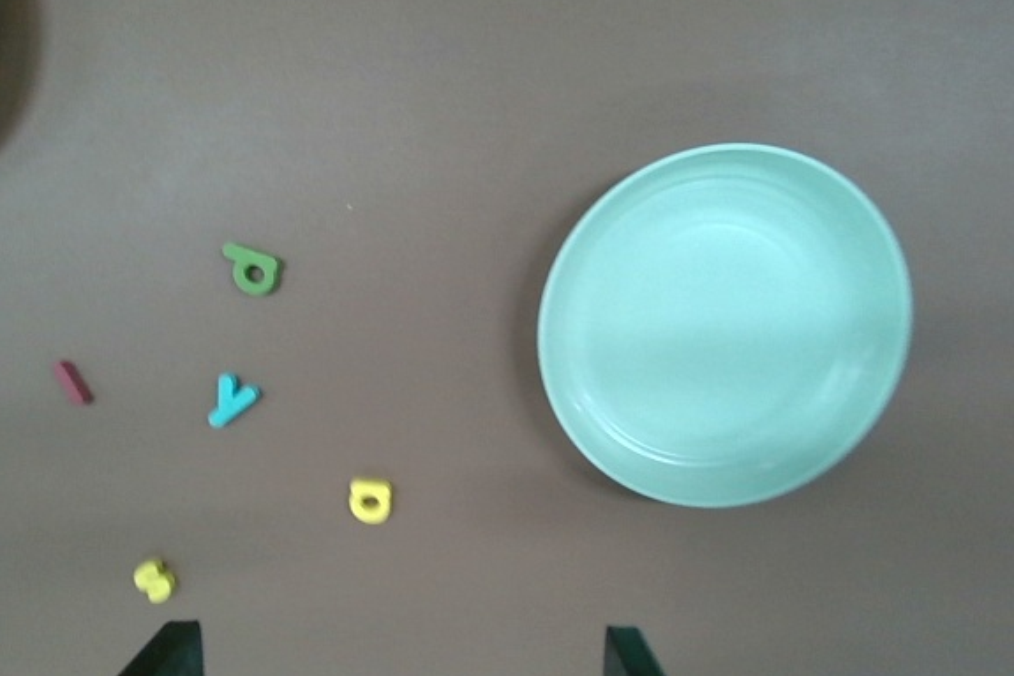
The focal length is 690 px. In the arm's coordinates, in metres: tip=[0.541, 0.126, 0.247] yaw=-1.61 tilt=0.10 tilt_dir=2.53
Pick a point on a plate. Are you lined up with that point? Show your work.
Plate: at (725, 309)
Spot straight below the gripper: (455, 407)
Gap right in the image: about 0.154 m
Gap up in the image: about 0.059 m
Image right, in the arm's axes = (cos(yaw), sin(yaw)) = (cos(-1.61), sin(-1.61)) = (-0.039, -0.999)
Image up, in the arm's axes = (-sin(yaw), cos(yaw)) = (0.999, -0.039)
Move = gap right * image right + gap up * image up = 0.154 * (-0.039, -0.999) + 0.059 * (0.999, -0.039) = (0.053, -0.156) m
New position = tip + move = (0.541, 0.126) + (0.053, -0.156) = (0.594, -0.030) m
Length of the move = sqrt(0.053^2 + (-0.156)^2) = 0.165 m
Lined up (within 0.02 m)? 0.165 >= 0.02, so no
